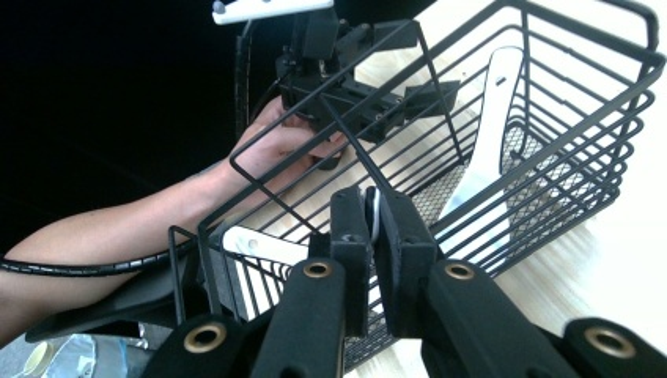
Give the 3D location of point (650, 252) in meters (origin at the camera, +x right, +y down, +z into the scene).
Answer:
(0.183, 0.037, 0.196)

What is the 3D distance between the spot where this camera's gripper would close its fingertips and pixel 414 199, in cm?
18.0

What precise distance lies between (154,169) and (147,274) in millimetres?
984

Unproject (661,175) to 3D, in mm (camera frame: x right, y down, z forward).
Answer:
(204, -8, 211)

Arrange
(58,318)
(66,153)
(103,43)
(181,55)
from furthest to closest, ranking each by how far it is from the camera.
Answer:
(66,153), (181,55), (103,43), (58,318)

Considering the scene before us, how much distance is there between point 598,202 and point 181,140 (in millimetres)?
1171

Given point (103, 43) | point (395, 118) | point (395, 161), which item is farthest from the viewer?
point (103, 43)

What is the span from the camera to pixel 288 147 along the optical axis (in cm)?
26.7

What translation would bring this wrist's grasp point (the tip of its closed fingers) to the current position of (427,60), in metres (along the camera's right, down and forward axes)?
(0.039, -0.071, 0.060)

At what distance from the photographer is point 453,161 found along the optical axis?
279 millimetres

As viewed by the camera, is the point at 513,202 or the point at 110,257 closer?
the point at 513,202

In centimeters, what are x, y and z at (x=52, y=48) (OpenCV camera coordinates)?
(-66.8, -33.5, 80.9)

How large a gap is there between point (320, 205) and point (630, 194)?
0.754ft

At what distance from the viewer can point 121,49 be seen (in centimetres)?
86.5

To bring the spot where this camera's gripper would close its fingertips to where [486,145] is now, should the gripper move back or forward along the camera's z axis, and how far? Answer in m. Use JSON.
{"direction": "forward", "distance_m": 0.076}

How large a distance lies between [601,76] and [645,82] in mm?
179

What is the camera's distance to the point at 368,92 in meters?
0.235

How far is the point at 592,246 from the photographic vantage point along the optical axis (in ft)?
0.690

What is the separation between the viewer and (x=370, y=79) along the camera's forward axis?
37.9cm

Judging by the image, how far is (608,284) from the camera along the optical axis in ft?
0.650

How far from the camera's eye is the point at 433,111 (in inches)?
9.32

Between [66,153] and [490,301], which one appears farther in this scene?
[66,153]

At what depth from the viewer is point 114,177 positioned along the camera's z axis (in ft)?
3.794

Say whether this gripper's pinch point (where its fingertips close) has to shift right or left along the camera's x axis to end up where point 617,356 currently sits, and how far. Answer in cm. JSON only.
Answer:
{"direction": "right", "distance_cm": 3.3}

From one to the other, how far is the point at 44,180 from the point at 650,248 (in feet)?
4.224

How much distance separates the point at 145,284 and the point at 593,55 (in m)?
0.439

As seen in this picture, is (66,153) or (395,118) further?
(66,153)
